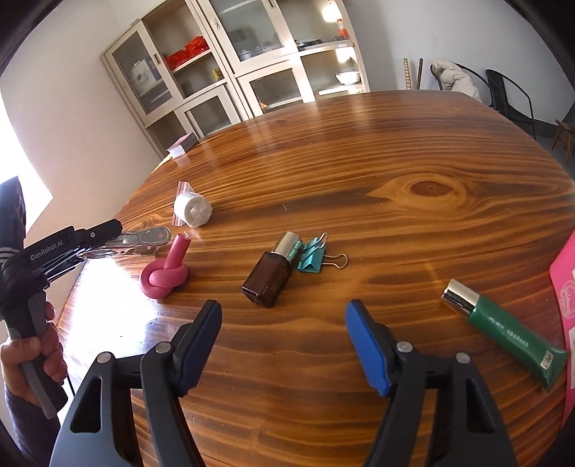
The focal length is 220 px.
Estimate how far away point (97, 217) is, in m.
1.011
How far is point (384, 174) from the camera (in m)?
0.213
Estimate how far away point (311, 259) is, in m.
0.158
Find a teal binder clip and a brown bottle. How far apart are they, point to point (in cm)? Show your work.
Teal binder clip: pixel (312, 255), depth ≈ 16.1 cm
Brown bottle: pixel (270, 278), depth ≈ 15.3 cm
Offset across the image ≈ 3.5 cm
Depth offset = 16.1 − 15.3 = 0.8 cm
Straight-line distance = √(offset across the image² + depth offset²) = √(3.5² + 0.8²) = 3.6 cm
